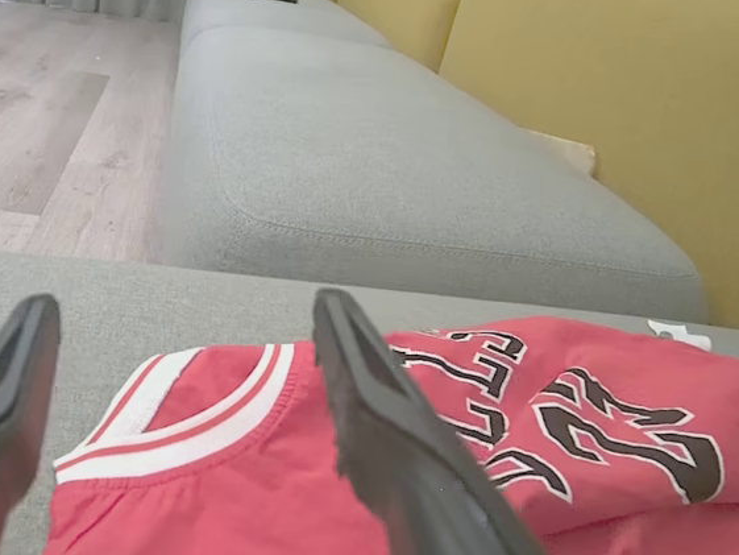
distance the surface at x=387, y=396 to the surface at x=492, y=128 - 40 inches
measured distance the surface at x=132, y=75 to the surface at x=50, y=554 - 92 inches
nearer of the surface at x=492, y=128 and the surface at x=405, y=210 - the surface at x=405, y=210
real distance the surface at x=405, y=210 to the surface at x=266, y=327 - 13 inches
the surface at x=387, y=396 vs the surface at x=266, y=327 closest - the surface at x=387, y=396
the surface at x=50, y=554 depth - 8 inches
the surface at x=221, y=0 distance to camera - 74 inches
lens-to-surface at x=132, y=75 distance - 88 inches
